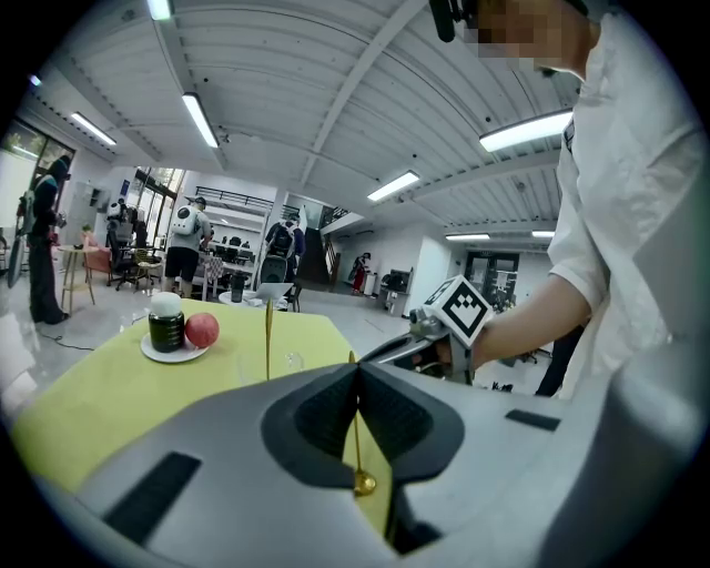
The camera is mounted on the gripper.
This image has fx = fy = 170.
### Please identify which of pixel (217, 250) and pixel (455, 344) is nearest the camera. Format: JSON
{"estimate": "pixel (455, 344)"}

### Pixel (233, 232) or pixel (262, 183): which one is farther away from the camera? Format: JSON
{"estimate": "pixel (233, 232)"}

### Estimate how far from the lens pixel (224, 298) is. Use meters. Format: JSON
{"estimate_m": 0.9}

### Tell me the distance from the camera to pixel (303, 295). Use meters. Format: JSON
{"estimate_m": 3.8}

### Does pixel (463, 375) fall at a range of less than 0.3m from the camera? Format: JSON
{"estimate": true}

